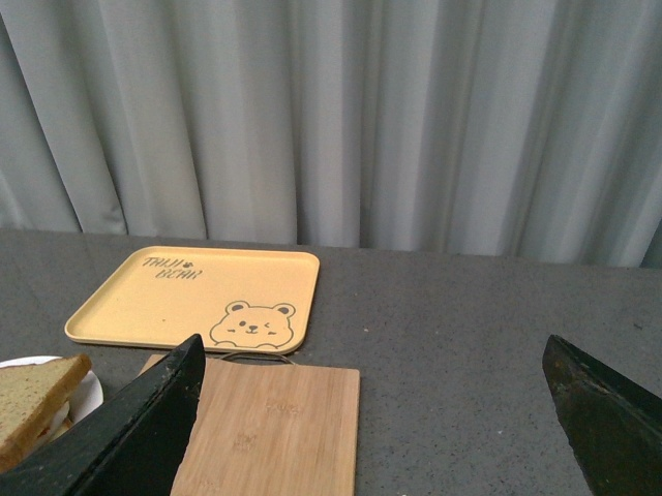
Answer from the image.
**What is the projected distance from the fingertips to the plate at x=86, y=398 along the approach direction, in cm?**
Estimated 20.5 centimetres.

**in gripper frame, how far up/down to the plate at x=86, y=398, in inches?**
For the arm to point straight at the plate at x=86, y=398, its up/down shift in gripper coordinates is 10.3 inches down.

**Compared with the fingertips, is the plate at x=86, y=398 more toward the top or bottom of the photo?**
The plate at x=86, y=398 is closer to the bottom edge than the fingertips.

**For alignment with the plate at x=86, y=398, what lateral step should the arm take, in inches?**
For the plate at x=86, y=398: 10.0 inches to the left.

